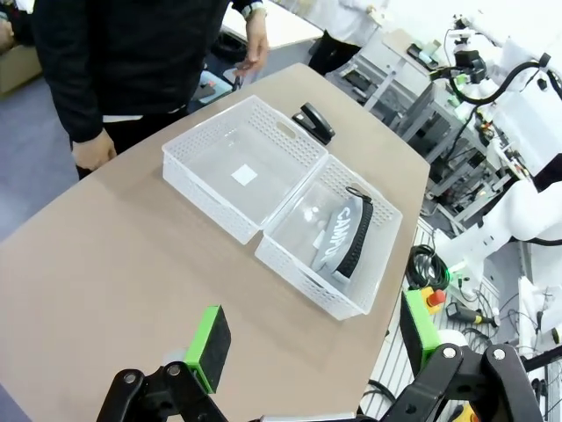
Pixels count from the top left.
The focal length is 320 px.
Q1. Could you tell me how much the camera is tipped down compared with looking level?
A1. Approximately 46 degrees.

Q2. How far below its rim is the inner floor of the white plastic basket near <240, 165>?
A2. Approximately 70mm.

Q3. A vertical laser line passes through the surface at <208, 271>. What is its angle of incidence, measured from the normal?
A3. Approximately 0 degrees.

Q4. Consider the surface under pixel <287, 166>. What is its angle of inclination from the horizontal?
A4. Approximately 2 degrees.

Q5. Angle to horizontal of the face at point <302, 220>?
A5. Approximately 0 degrees.

